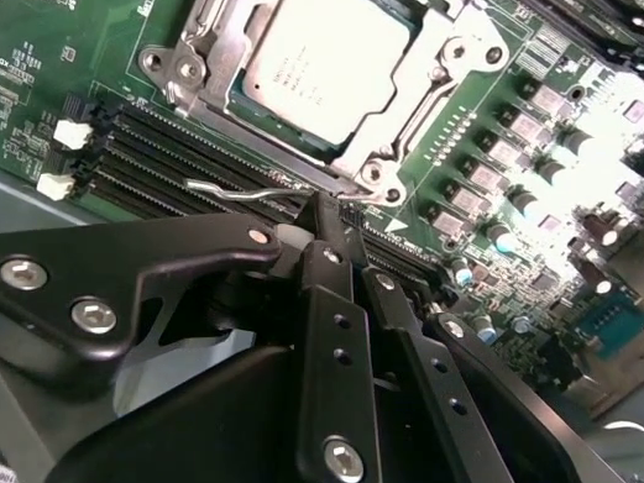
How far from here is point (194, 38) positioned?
5.89 inches

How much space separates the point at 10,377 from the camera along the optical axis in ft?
0.216

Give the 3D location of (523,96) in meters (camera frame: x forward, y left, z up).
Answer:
(0.165, -0.066, 0.048)

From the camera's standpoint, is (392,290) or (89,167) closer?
(392,290)

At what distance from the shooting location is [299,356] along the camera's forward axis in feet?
0.270

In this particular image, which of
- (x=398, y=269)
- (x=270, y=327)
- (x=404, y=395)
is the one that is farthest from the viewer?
(x=398, y=269)

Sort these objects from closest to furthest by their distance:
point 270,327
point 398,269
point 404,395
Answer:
point 404,395 < point 270,327 < point 398,269

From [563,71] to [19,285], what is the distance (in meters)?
0.167

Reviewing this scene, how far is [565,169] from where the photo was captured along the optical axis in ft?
0.563

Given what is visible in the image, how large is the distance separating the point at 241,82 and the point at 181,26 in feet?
0.083

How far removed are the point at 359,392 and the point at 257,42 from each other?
0.115 m

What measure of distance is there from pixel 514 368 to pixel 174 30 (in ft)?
0.647

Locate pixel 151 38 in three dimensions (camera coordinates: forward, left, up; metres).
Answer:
(0.154, 0.055, 0.065)

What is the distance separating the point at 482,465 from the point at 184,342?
0.063 meters

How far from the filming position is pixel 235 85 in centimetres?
15.7

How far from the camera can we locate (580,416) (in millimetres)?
202

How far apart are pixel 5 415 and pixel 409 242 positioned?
15.2 cm

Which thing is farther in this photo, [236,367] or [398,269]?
[398,269]

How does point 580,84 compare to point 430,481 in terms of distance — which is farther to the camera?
point 580,84

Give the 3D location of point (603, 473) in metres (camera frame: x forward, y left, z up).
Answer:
(0.090, -0.051, -0.042)

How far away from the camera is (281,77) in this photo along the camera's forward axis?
15.3 centimetres

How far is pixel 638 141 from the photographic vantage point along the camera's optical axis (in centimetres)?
17.6

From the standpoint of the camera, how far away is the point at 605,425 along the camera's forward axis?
0.194 m
